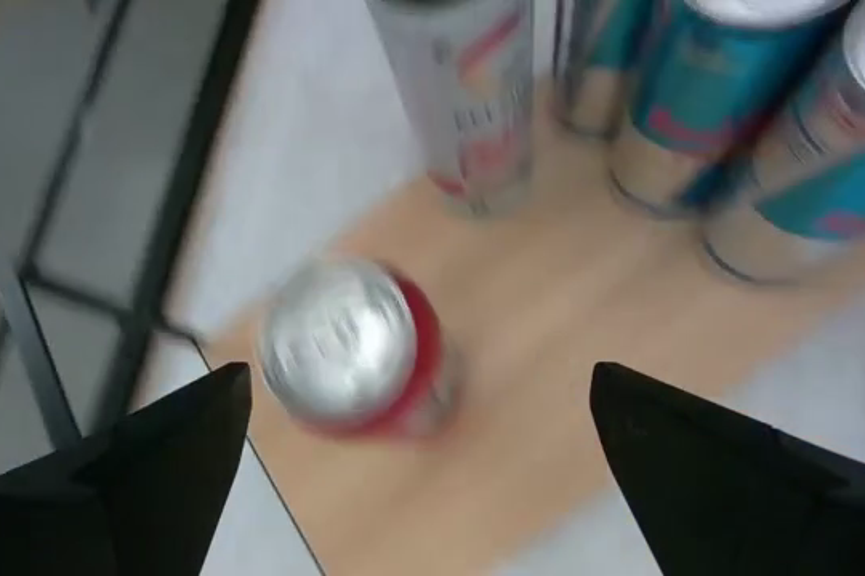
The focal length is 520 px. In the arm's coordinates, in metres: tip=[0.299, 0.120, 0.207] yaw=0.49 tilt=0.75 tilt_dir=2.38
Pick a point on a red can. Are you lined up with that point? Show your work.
Red can: at (351, 352)
Spot straight below the gripper: (481, 440)
Error right in the image ≈ -0.029 m
Error up in the image ≈ 0.019 m
Image right, in the arm's axes = (cos(yaw), sin(yaw)) = (cos(0.49), sin(0.49)) = (0.882, 0.471)
Image up, in the arm's axes = (-sin(yaw), cos(yaw)) = (-0.471, 0.882)
Move = error right × image right + error up × image up = -0.029 × (0.882, 0.471) + 0.019 × (-0.471, 0.882) = (-0.035, 0.003) m
Goal = tip + move = (0.299, 0.120) + (-0.035, 0.003) = (0.264, 0.123) m
Distance to move = √((-0.035)² + 0.003²) = 0.035 m
Lined up (within 0.02 m)? 0.035 ≥ 0.02, so no
